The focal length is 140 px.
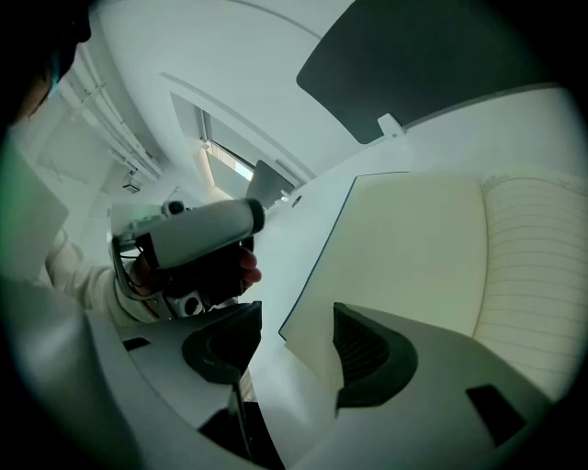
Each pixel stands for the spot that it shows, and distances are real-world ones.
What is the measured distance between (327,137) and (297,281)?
509 mm

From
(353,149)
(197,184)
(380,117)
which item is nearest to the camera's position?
(380,117)

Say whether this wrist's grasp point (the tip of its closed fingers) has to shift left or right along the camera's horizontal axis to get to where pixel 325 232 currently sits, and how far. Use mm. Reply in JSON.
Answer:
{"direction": "right", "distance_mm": 71}

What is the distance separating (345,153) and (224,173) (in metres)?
1.710

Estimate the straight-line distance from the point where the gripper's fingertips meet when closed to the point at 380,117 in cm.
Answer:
37.9

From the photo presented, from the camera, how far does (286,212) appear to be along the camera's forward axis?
2.175ft

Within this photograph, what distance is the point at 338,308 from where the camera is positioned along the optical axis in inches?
3.34

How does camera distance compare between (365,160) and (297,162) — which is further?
(297,162)

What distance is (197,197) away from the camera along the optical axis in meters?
2.265

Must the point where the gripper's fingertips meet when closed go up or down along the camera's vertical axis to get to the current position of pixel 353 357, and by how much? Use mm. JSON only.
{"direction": "down", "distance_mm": 17}

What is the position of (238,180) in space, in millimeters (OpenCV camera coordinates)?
(-740, -706, 1621)

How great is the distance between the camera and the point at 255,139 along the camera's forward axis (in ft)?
1.958

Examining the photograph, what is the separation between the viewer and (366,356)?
2.03 inches

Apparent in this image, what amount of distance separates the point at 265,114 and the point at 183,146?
48.73 inches

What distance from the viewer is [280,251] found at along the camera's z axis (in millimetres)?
458

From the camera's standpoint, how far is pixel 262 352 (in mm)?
242

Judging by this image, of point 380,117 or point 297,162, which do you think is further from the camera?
point 297,162

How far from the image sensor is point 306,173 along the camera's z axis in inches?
26.64

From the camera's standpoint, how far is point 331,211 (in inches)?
12.77

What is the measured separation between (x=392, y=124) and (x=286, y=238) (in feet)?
1.430

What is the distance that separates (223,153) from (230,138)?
31.2cm

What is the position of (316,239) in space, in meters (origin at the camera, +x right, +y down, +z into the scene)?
(0.046, 0.008, 0.315)

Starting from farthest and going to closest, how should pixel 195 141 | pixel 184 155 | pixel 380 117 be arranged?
pixel 184 155 > pixel 195 141 > pixel 380 117

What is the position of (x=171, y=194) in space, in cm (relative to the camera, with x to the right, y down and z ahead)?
(-237.5, -79.0, 204.5)

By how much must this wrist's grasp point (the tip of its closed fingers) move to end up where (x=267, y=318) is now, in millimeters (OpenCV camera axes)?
(-62, 146, 196)

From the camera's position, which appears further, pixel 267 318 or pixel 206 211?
pixel 267 318

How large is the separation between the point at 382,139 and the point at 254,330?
430mm
